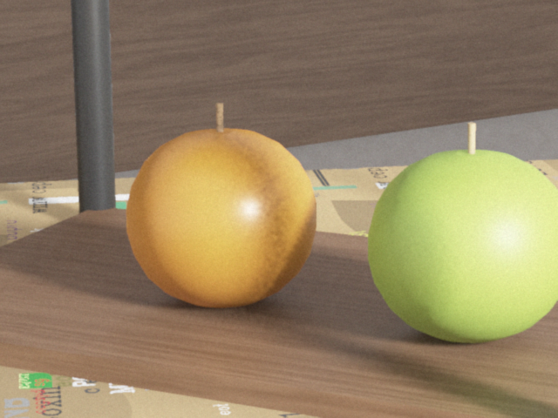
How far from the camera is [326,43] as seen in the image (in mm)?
4807

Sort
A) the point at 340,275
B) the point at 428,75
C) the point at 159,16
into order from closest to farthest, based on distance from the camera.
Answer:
the point at 340,275 < the point at 159,16 < the point at 428,75

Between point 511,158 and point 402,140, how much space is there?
4.258 m

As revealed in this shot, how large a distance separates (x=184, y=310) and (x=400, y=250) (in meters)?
0.100

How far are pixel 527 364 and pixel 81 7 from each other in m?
0.283

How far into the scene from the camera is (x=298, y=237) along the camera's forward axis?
660 mm

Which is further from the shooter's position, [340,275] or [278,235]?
[340,275]

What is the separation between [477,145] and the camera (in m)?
4.803

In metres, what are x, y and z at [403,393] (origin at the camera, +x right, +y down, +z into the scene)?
(0.039, 0.058, 0.588)

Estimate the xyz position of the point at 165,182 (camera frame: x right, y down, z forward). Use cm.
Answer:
(-3.9, -0.9, 65.3)

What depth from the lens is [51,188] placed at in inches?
35.37

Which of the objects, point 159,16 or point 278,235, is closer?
point 278,235

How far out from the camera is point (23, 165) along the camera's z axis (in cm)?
442.3

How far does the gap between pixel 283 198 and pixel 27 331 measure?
0.329 ft

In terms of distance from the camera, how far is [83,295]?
696 mm

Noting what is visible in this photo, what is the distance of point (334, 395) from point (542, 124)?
4521mm

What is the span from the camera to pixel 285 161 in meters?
0.664

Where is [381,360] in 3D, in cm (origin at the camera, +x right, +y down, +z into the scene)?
(3.4, 5.0, 61.9)

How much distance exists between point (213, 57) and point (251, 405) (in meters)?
4.061

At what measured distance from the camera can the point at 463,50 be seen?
16.554 feet

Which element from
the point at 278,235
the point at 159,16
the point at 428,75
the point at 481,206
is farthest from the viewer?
the point at 428,75

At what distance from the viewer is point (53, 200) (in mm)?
875
